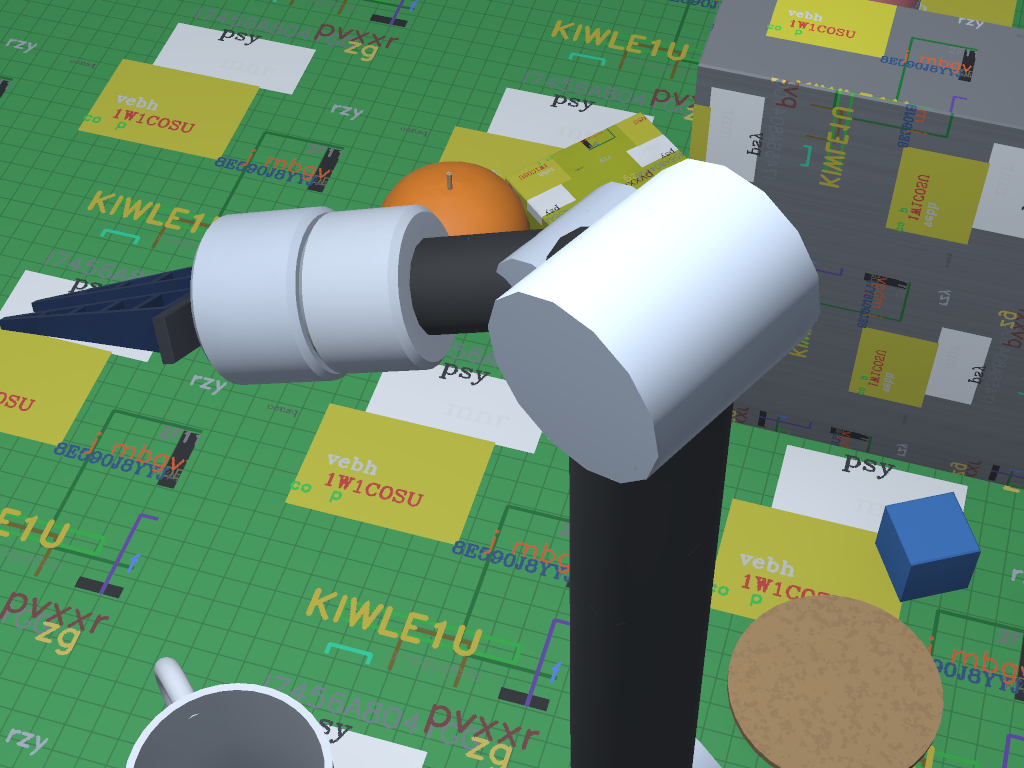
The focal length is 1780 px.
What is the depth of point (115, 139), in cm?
99.9
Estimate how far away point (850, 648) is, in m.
0.791
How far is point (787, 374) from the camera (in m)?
0.832
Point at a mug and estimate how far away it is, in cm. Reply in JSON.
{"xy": [228, 728], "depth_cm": 72.0}
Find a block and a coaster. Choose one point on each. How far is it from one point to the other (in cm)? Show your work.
Block: at (927, 546), depth ≈ 78.9 cm
Coaster: at (834, 687), depth ≈ 77.9 cm
Offset across the image ≈ 7.5 cm
Depth offset = 78.9 − 77.9 = 1.0 cm
Straight-line distance = √(offset across the image² + depth offset²) = √(7.5² + 1.0²) = 7.6 cm
